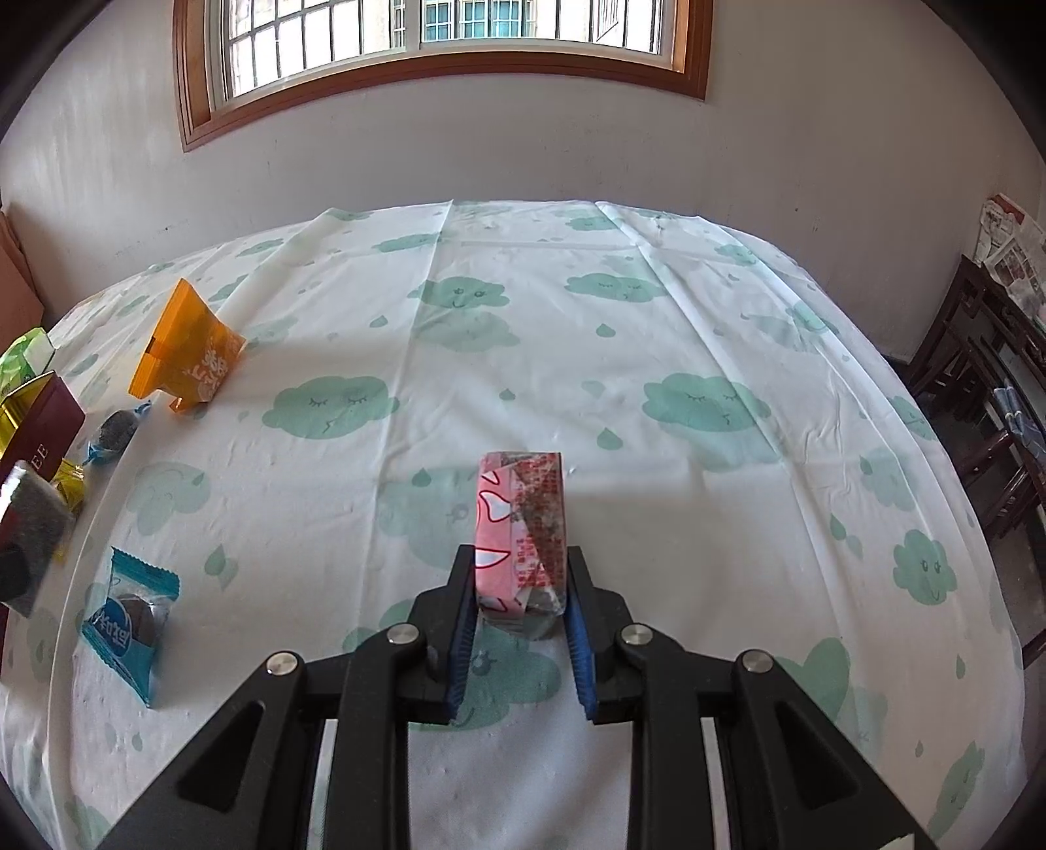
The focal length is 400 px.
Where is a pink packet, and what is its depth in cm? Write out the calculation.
Position in the image: (521, 524)
Endpoints: (475, 544), (565, 544)
Span in the image = 565 - 475 = 90 px
Physical span ~ 2.4 cm
Distance from the camera = focal length * physical span / span in the image = 400 * 2.4 / 90 = 10.7 cm
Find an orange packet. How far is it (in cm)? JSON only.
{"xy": [190, 352], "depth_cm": 16.2}
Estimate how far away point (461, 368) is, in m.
0.195
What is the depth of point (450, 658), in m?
0.073
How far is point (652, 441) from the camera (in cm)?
16.6
